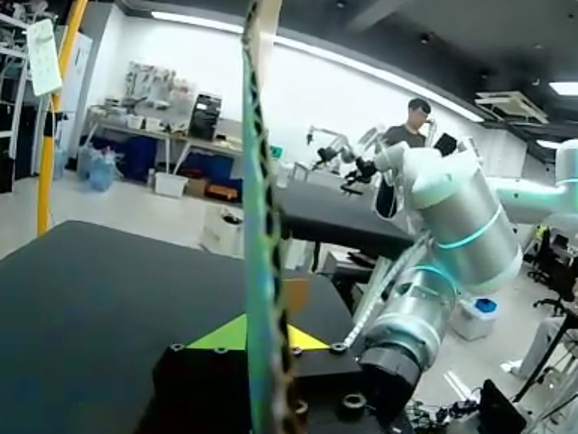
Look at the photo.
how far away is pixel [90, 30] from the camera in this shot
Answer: 3299 mm
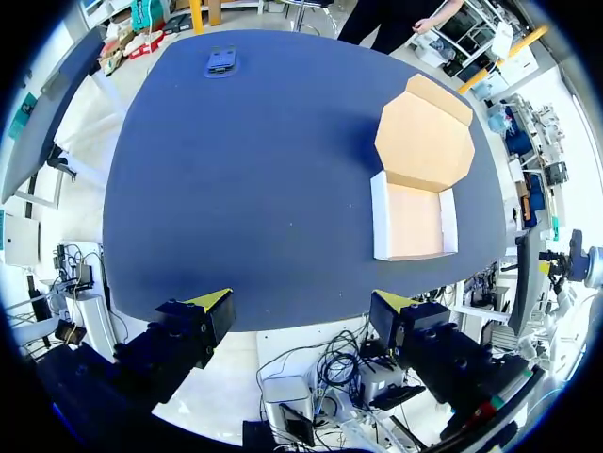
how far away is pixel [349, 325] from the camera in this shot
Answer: 956 mm
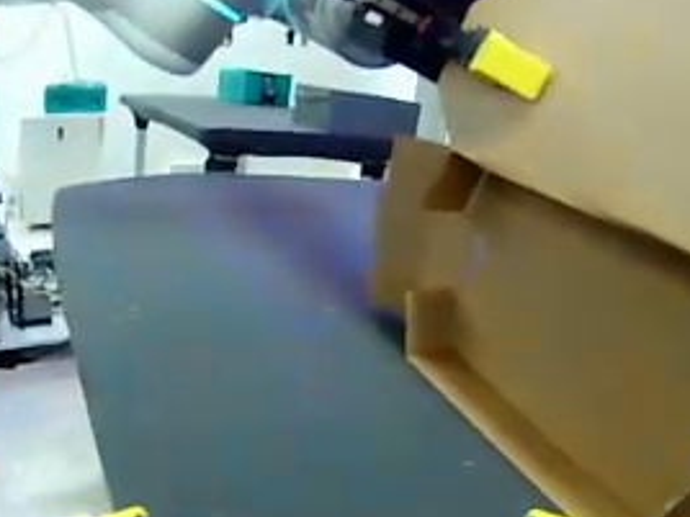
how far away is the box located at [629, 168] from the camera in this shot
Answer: 212 mm
